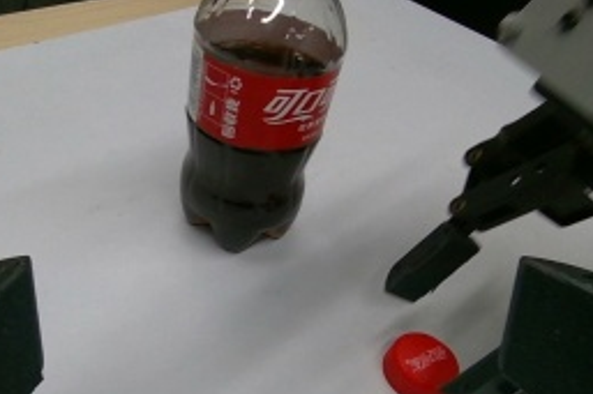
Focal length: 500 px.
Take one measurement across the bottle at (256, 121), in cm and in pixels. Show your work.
True size ~ 5.7 cm
Opposite edges: (188, 116), (322, 127)
Apparent size = sqrt((322 - 188)**2 + (127 - 116)**2) = 134 px
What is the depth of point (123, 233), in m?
0.253
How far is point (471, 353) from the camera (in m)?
0.234
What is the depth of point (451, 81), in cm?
42.4
